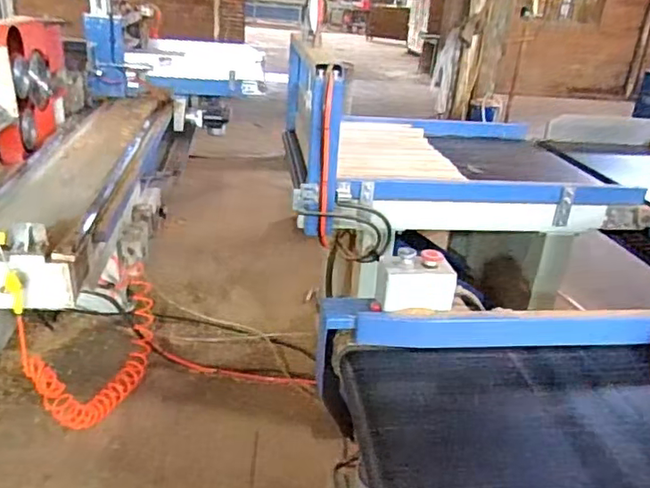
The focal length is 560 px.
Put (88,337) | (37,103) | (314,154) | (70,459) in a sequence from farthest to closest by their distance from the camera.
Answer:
(37,103) > (88,337) > (70,459) > (314,154)

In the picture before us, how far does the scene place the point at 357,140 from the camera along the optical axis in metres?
2.174

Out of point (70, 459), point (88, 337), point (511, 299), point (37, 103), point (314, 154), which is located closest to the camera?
point (314, 154)

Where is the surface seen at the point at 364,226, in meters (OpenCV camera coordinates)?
(0.119, -0.054, 1.702)

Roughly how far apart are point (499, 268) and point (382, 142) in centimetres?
66.6

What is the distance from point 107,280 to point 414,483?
185.2 centimetres

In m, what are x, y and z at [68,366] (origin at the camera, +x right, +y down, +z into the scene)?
(-1.019, 0.485, 2.245)

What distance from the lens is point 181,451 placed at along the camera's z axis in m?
1.933

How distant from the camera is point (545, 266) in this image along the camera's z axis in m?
1.867

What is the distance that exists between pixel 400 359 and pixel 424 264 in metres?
0.172

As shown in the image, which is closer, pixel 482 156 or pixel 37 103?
pixel 482 156

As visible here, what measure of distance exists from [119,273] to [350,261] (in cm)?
96.1

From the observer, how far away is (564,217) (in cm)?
176.9

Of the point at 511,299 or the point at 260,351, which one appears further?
the point at 260,351

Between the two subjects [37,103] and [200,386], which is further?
[37,103]

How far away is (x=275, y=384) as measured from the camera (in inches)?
85.75

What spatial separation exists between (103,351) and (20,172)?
0.768 meters

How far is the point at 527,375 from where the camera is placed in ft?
3.187

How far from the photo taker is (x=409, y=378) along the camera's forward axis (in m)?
0.940

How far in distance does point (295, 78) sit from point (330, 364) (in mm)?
1497

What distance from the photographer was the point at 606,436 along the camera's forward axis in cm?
84.5

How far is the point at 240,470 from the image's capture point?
186.5 centimetres

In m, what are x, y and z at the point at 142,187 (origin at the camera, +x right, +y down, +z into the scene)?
(-0.901, -0.277, 2.789)
